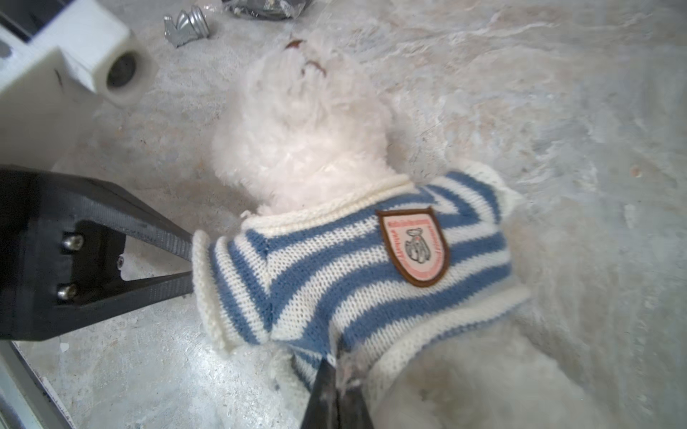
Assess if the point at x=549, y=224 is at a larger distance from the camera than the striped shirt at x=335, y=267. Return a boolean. true
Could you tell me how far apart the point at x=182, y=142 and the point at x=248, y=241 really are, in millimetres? 208 mm
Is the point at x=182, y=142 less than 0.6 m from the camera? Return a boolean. true
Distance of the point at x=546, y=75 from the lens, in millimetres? 245 mm
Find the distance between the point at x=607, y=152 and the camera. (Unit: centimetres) 21 cm
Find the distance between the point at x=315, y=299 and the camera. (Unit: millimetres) 99 mm
